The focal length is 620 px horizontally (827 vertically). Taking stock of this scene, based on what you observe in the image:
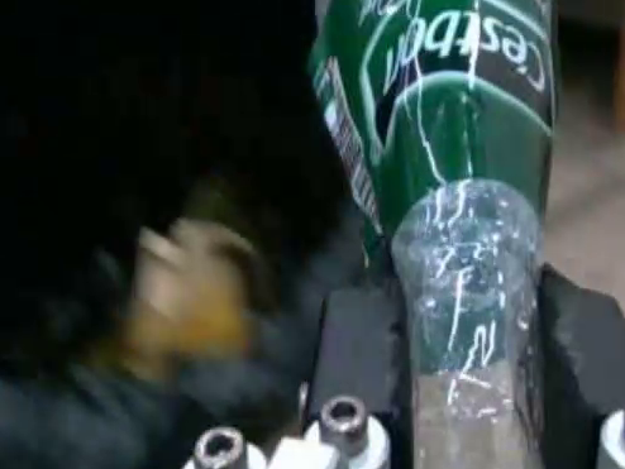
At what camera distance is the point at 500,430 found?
0.325 ft

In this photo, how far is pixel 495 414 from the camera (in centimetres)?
9.9

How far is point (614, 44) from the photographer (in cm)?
143.8

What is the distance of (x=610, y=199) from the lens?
2.818ft

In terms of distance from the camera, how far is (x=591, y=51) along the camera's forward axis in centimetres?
142.2

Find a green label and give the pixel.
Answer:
[445, 125]

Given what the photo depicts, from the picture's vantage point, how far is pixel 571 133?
106.2 cm

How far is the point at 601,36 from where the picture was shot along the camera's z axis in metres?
1.44
